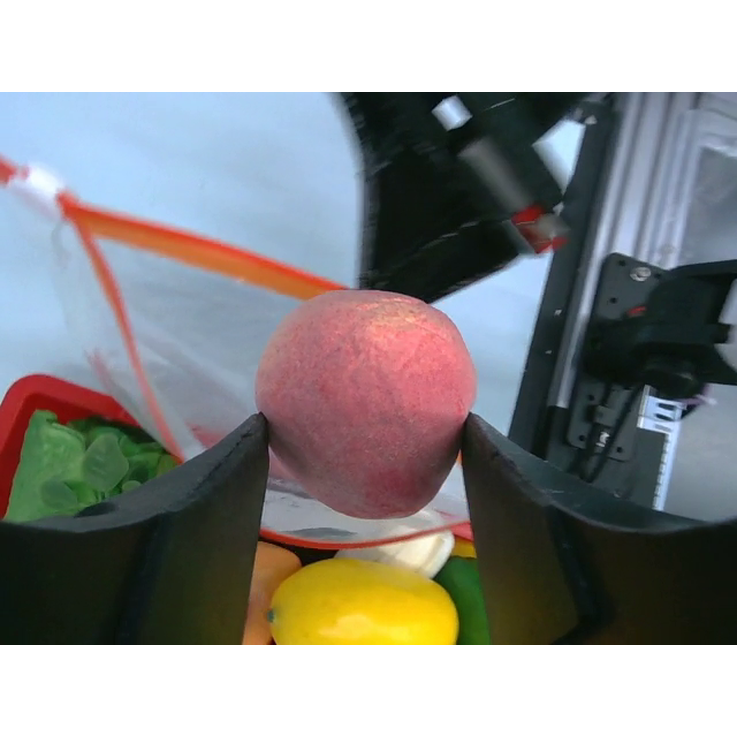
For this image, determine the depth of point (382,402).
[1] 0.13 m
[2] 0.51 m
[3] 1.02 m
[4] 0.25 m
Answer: [1]
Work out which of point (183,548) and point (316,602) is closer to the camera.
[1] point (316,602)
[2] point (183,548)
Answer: [2]
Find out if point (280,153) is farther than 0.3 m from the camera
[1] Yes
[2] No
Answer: [1]
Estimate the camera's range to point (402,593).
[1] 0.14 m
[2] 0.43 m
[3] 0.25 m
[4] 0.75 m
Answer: [3]
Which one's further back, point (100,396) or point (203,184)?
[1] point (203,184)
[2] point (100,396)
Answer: [1]
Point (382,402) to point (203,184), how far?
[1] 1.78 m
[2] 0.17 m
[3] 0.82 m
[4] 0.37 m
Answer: [4]
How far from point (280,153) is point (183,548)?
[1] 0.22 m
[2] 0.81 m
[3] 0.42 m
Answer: [3]
